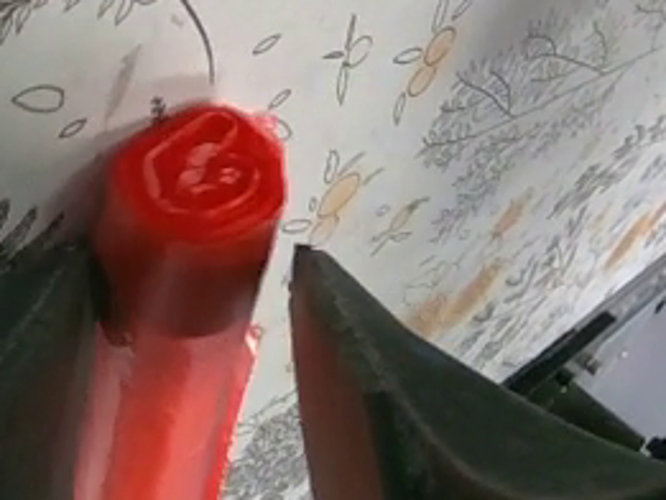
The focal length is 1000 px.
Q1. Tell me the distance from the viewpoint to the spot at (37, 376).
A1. 0.104 m.

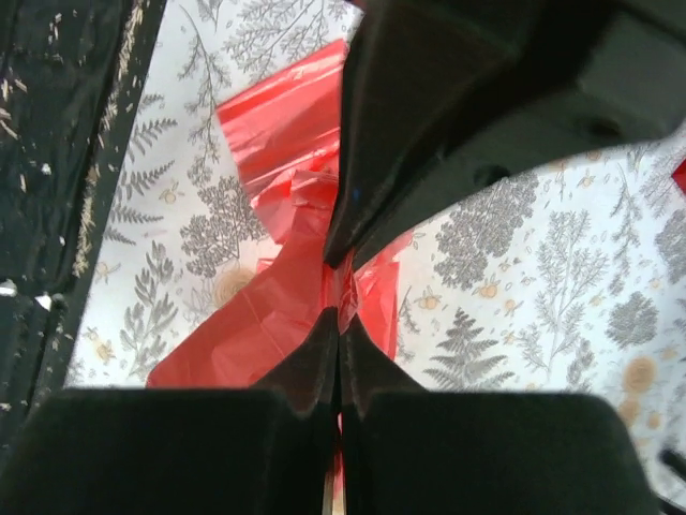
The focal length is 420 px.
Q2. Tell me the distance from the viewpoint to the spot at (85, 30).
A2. 0.298 m.

